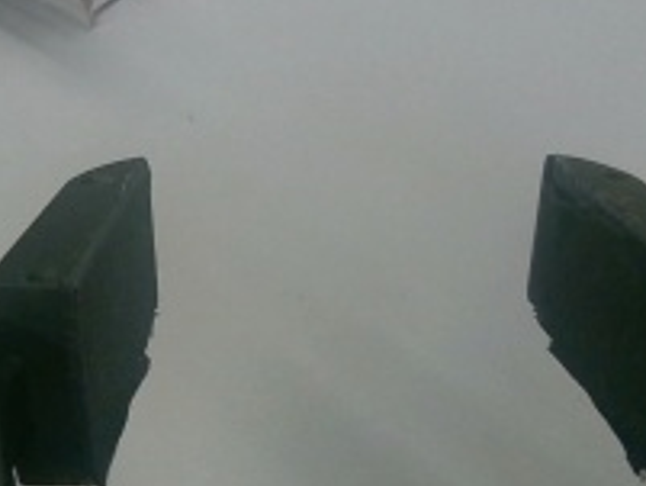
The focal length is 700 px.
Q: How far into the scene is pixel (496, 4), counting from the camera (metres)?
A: 0.249 m
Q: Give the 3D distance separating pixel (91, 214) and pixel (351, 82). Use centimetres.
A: 15.8 cm
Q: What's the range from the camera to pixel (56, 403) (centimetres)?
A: 7.4 cm
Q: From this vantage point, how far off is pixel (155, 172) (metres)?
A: 0.213 m
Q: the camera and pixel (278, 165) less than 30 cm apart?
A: yes
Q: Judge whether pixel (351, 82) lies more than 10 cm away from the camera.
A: yes
